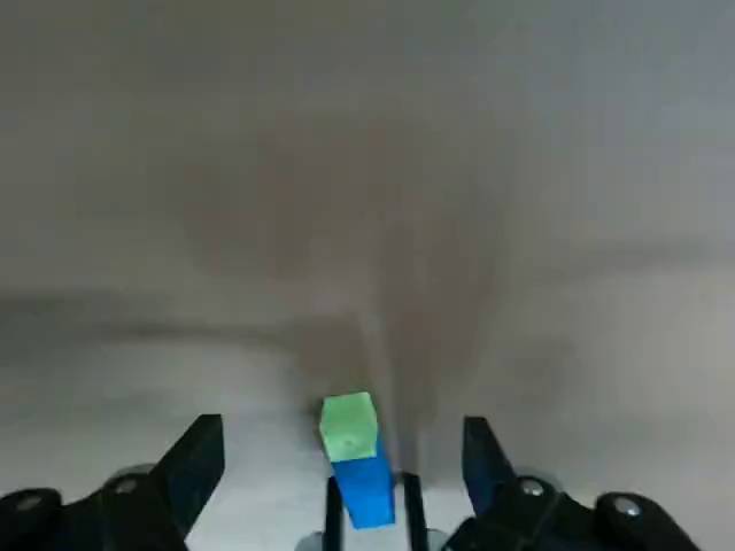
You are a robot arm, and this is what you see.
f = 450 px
estimated depth of the spot at pixel (466, 310) (cm): 18
d(the spot at pixel (662, 84), the spot at pixel (682, 409)) (cm): 13
estimated depth of the spot at pixel (541, 161) (cm): 15
the spot at pixel (534, 201) camera depth (cm): 16
